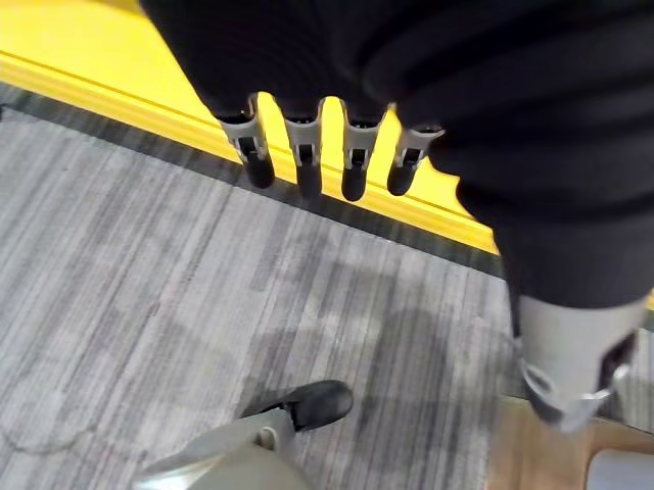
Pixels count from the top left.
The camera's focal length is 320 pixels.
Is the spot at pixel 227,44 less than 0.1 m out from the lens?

yes

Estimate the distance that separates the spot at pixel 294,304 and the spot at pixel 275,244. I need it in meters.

The estimated distance from the spot at pixel 275,244 to the spot at pixel 294,304 is 0.128 m.

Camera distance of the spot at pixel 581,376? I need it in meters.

The camera sees the spot at pixel 581,376 at a depth of 0.156 m.

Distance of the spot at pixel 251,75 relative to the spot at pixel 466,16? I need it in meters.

The Euclidean distance from the spot at pixel 466,16 to the spot at pixel 251,75 measures 0.051 m.

